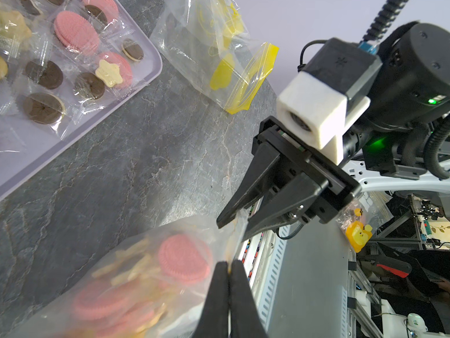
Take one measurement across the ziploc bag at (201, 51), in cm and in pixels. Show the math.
Actual span ≈ 13.6 cm
Opposite edges: (181, 72), (239, 15)
Span in the image = √((239 − 181)² + (72 − 15)²) = 81 px
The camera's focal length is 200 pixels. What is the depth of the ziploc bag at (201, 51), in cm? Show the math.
Distance = focal length × actual span / span in the image = 200 × 13.6 / 81 = 33.6 cm
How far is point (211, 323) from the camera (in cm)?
6.1
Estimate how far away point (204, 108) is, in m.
0.383
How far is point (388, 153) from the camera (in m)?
0.187
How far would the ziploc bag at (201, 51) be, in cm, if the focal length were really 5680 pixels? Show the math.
Distance = focal length × actual span / span in the image = 5680 × 13.6 / 81 = 953.7 cm
